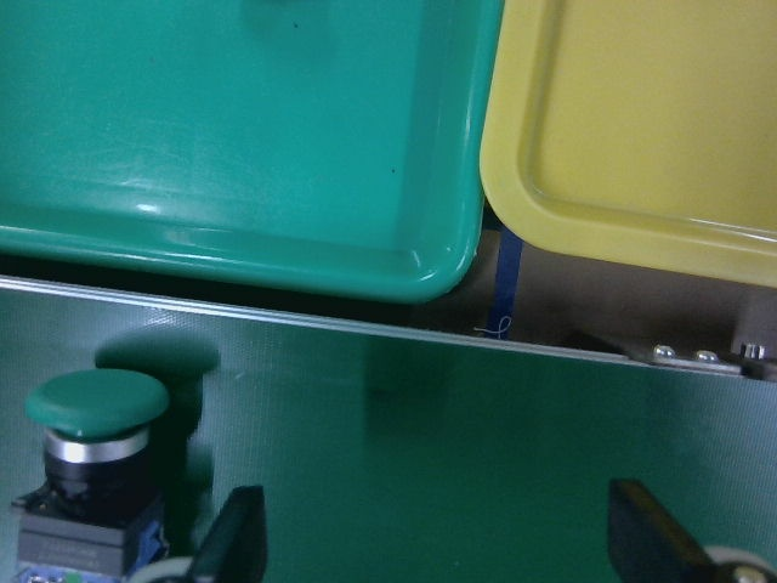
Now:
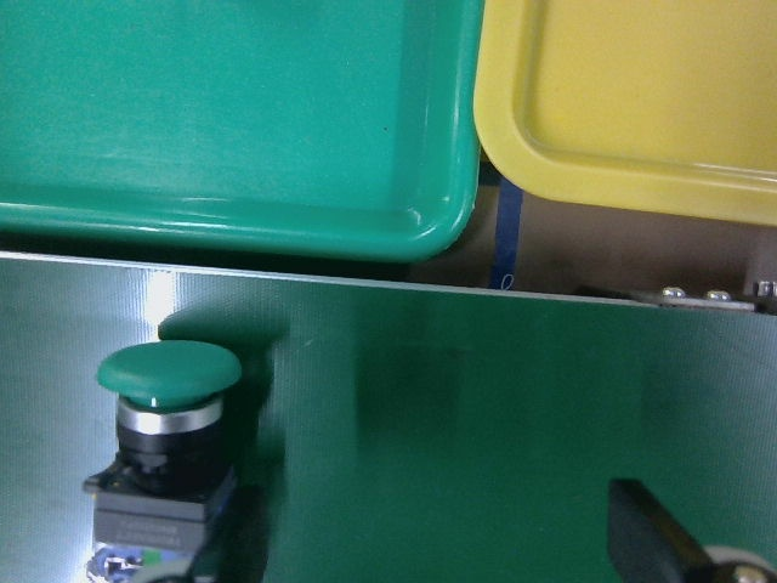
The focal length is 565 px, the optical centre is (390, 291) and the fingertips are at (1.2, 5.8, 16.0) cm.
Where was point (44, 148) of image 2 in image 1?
[60, 174]
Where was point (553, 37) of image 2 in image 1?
[559, 91]
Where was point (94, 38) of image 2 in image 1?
[113, 68]
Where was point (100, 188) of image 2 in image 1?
[112, 216]
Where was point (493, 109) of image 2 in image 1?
[498, 162]
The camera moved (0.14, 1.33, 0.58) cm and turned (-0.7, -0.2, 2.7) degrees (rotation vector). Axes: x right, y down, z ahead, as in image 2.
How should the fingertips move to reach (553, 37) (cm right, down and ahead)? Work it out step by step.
Match in image 1: (559, 91)
Lens distortion: small
With the camera's turn undone = (559, 91) rotated by (0.7, 0.2, -2.7) degrees = (552, 75)
Shift in y = 75 - 37 = 38 px
Pixels from centre = 75 - 291 = -216 px
Depth = (focal length × move down - pixels from centre × move ahead) / shift = (565 × 1.33 - (-216) × 0.58) / 38 = (751.45 - (-125.28)) / 38 = 876.73 / 38 = 23.1 cm
Right of the camera = (x - centre x) × depth / focal length = (553 - 390) × 23.1 / 565 = 6.7 cm
Down from the camera = (y - centre y) × depth / focal length = (37 - 291) × 23.1 / 565 = -10.4 cm
From the fingertips = (right, down, depth) - fingertips = (6.7, -10.4, 23.1) - (1.2, 5.8, 16.0) = (5.5, -16.2, 7.1) cm
If I closed now, would that point be between the fingertips? no
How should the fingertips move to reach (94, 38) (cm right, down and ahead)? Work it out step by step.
Match in image 1: (113, 68)
Lens distortion: small
With the camera's turn undone = (113, 68) rotated by (0.7, 0.2, -2.7) degrees = (104, 74)
Shift in y = 74 - 38 = 36 px
Pixels from centre = 74 - 291 = -217 px
Depth = (focal length × move down - pixels from centre × move ahead) / shift = (565 × 1.33 - (-217) × 0.58) / 36 = (751.45 - (-125.86)) / 36 = 877.31 / 36 = 24.4 cm
Right of the camera = (x - centre x) × depth / focal length = (94 - 390) × 24.4 / 565 = -12.8 cm
Down from the camera = (y - centre y) × depth / focal length = (38 - 291) × 24.4 / 565 = -10.9 cm
From the fingertips = (right, down, depth) - fingertips = (-12.8, -10.9, 24.4) - (1.2, 5.8, 16.0) = (-14.0, -16.7, 8.4) cm
If I closed now, would that point be between the fingertips? no
